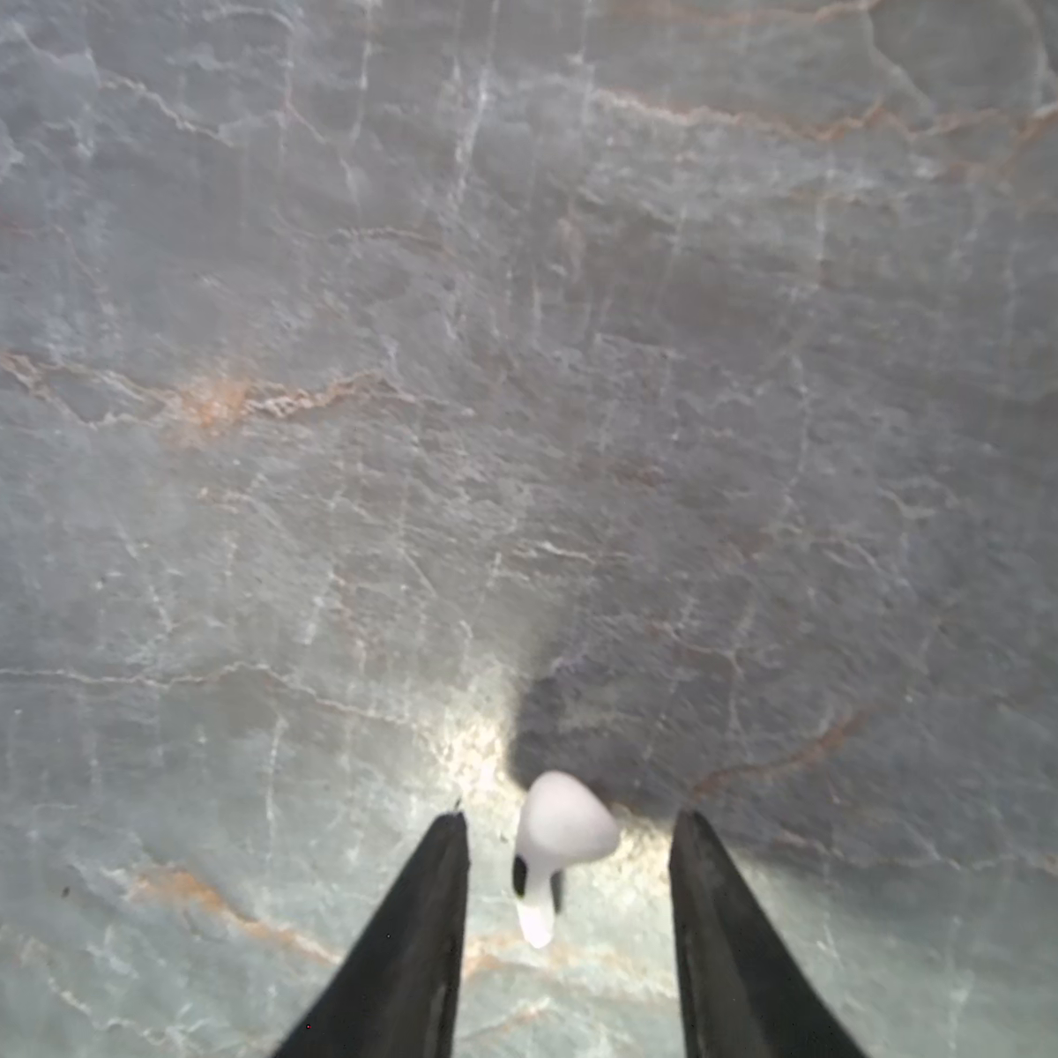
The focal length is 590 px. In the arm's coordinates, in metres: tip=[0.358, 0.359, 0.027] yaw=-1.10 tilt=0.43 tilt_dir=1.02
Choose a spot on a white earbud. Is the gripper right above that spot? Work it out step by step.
White earbud: pixel (565, 830)
Where the gripper would land: (562, 841)
Error right in the picture ~ 0.000 m
Error up in the picture ~ 0.001 m
Picture right, in the arm's axes = (cos(yaw), sin(yaw)) = (cos(-1.10), sin(-1.10)) = (0.454, -0.891)
Picture up, in the arm's axes = (-sin(yaw), cos(yaw)) = (0.891, 0.454)
Move = error right * picture right + error up * picture up = 0.000 * (0.454, -0.891) + 0.001 * (0.891, 0.454) = (0.001, 0.000) m
New position = tip + move = (0.358, 0.359) + (0.001, 0.000) = (0.359, 0.359) m
Length of the move = sqrt(0.001**2 + 0.000**2) = 0.001 m
Lined up (within 0.02 m)? 0.001 < 0.02, so yes
